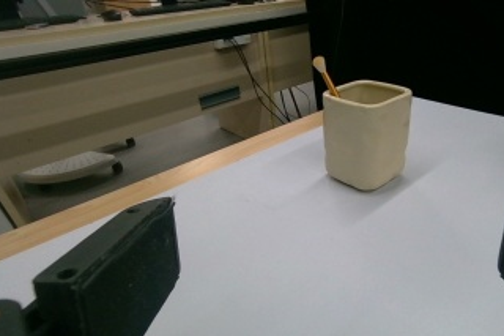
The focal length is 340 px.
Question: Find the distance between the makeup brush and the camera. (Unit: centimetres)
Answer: 37.6 cm

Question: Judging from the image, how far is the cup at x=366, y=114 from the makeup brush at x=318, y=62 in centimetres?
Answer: 8.3 cm

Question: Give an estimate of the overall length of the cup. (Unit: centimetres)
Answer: 13.6 cm

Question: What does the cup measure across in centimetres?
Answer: 9.6 cm

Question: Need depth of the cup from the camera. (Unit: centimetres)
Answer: 34.9 cm

